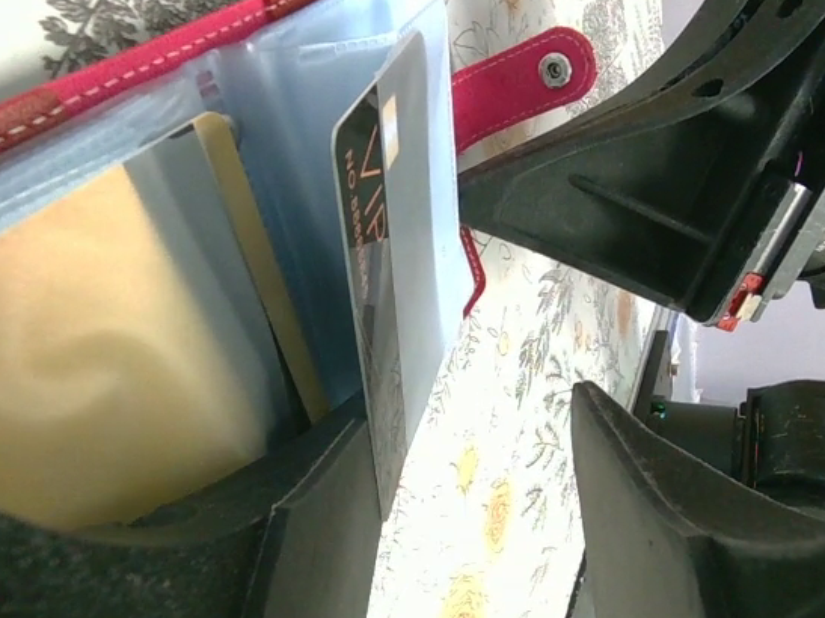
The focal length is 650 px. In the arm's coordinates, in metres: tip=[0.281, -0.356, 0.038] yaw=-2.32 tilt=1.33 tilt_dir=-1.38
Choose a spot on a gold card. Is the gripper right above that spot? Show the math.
Gold card: at (47, 345)
Where the gripper would land: (425, 385)
Gap right in the picture: about -0.082 m
Gap up in the picture: about 0.011 m
Picture right, in the arm's axes = (cos(yaw), sin(yaw)) = (cos(-2.32), sin(-2.32)) = (-0.681, -0.732)
Picture up, in the arm's axes = (-sin(yaw), cos(yaw)) = (0.732, -0.681)
Move = gap right * picture right + gap up * picture up = -0.082 * (-0.681, -0.732) + 0.011 * (0.732, -0.681) = (0.064, 0.053) m
Goal = tip + move = (0.281, -0.356) + (0.064, 0.053) = (0.345, -0.303) m
Length of the move = sqrt(0.064^2 + 0.053^2) = 0.083 m
Lined up (within 0.02 m)? 0.083 >= 0.02, so no
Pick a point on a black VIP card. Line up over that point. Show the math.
Black VIP card: at (371, 285)
Where the gripper would land: (425, 385)
Gap right in the picture: about -0.044 m
Gap up in the picture: about 0.021 m
Picture right, in the arm's axes = (cos(yaw), sin(yaw)) = (cos(-2.32), sin(-2.32)) = (-0.681, -0.732)
Picture up, in the arm's axes = (-sin(yaw), cos(yaw)) = (0.732, -0.681)
Move = gap right * picture right + gap up * picture up = -0.044 * (-0.681, -0.732) + 0.021 * (0.732, -0.681) = (0.045, 0.018) m
Goal = tip + move = (0.281, -0.356) + (0.045, 0.018) = (0.326, -0.338) m
Length of the move = sqrt(0.045^2 + 0.018^2) = 0.048 m
Lined up before moving (within 0.02 m)? 0.048 >= 0.02, so no
